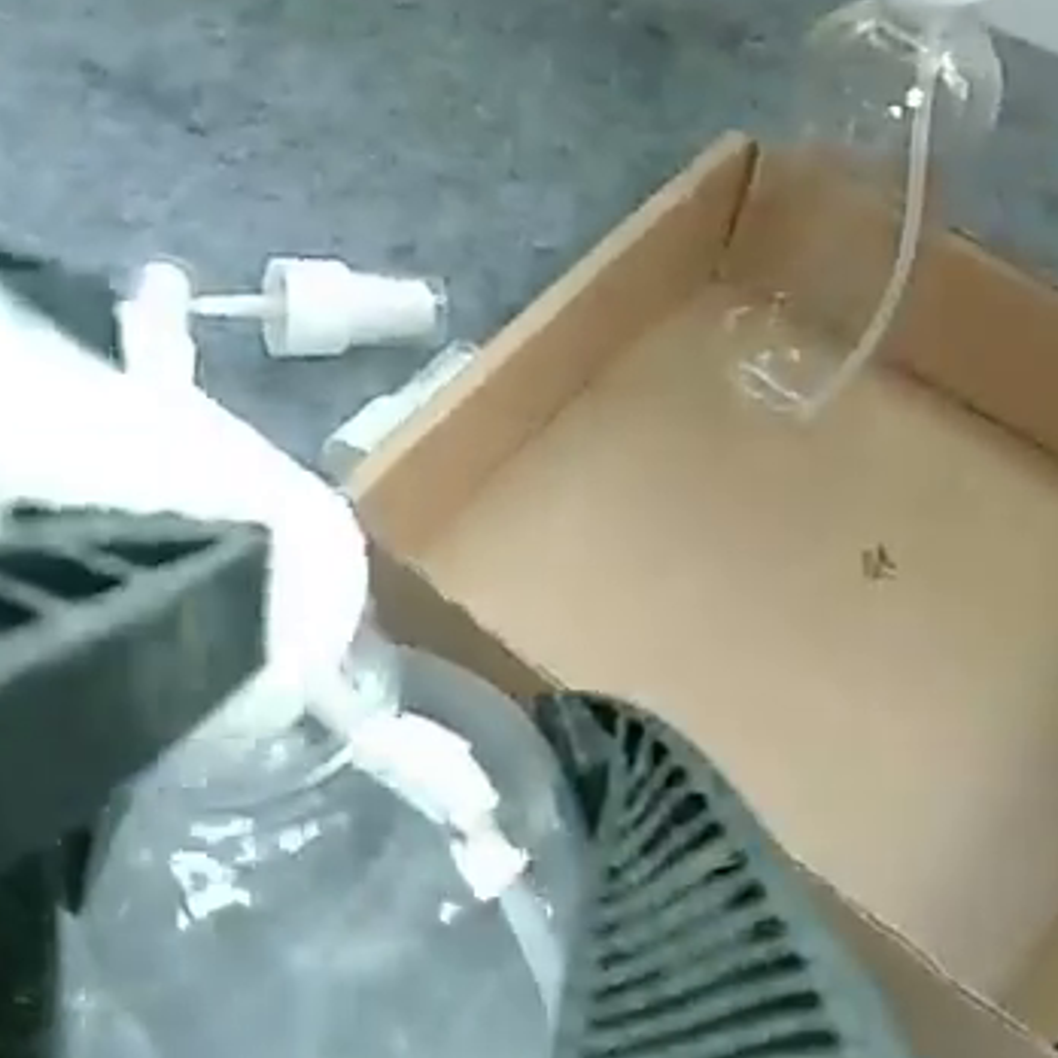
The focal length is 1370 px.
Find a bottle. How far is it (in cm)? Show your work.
Position in the image: (895, 104)
Edge pixels: (806, 41), (999, 96)
Apparent size = sqrt((999 - 806)**2 + (96 - 41)**2) = 201 px
True size ~ 3.7 cm
Depth = focal length * true size / apparent size = 1370 * 3.7 / 201 = 25.2 cm
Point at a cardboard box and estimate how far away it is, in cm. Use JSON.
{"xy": [983, 621], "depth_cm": 28.7}
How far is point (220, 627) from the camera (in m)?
0.081
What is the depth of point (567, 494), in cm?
30.1
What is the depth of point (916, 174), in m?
0.270
